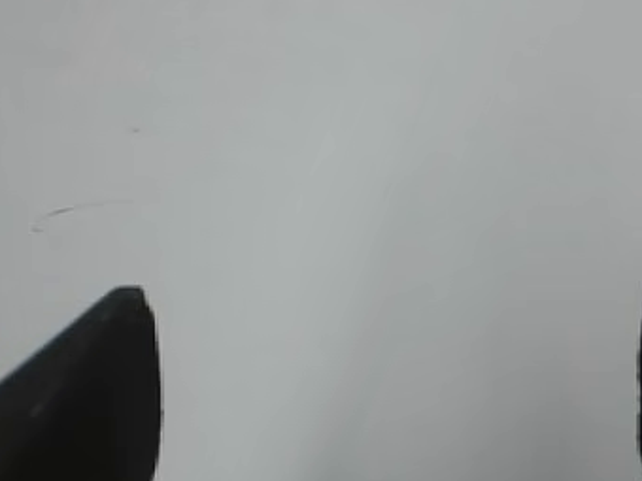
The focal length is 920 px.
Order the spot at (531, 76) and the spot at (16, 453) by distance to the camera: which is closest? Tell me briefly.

Closer: the spot at (16, 453)

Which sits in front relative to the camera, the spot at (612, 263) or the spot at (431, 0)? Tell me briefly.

The spot at (612, 263).

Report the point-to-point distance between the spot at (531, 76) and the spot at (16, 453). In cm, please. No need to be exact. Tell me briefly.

Looks like 37 centimetres.

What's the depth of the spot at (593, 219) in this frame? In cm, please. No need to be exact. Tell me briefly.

That's 39 centimetres.

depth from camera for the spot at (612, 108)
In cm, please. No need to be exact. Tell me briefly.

About 42 centimetres.

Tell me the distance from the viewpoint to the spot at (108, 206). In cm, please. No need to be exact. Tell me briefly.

The spot at (108, 206) sits about 38 centimetres away.

